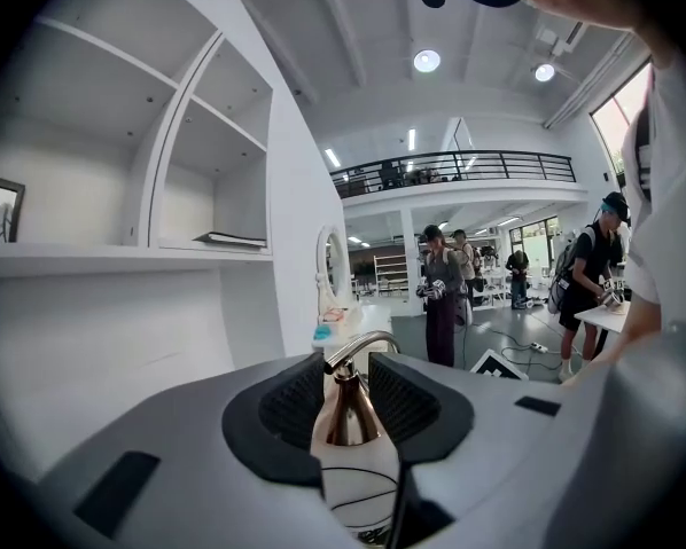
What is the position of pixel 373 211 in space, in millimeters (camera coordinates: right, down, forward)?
(683, -1422, 3711)

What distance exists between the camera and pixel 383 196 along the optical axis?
11.761 feet

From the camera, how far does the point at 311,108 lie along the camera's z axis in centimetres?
320.5

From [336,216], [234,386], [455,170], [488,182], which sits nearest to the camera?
[234,386]

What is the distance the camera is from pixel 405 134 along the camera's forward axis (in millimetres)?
3652

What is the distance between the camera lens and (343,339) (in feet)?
3.664

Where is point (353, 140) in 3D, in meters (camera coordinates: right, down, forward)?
(0.282, -3.612, 3.922)

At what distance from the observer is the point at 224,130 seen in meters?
0.293

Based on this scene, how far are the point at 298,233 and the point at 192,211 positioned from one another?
667mm

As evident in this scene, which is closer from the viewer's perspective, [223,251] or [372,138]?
[223,251]

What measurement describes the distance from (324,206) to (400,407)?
163.7 centimetres

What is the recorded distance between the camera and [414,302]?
3.594 meters

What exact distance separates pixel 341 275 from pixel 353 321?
602mm

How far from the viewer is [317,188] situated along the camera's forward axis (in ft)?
4.639

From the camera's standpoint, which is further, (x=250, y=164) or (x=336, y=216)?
(x=336, y=216)

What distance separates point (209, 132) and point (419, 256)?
380.7 centimetres

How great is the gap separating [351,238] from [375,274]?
1.243 meters

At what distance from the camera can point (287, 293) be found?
0.881m

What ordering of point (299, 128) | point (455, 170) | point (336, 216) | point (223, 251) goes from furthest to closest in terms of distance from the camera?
point (455, 170)
point (336, 216)
point (299, 128)
point (223, 251)

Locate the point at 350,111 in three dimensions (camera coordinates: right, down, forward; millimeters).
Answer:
(166, -3974, 3245)

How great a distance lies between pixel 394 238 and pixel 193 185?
15.494ft

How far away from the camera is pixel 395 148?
402.4 cm
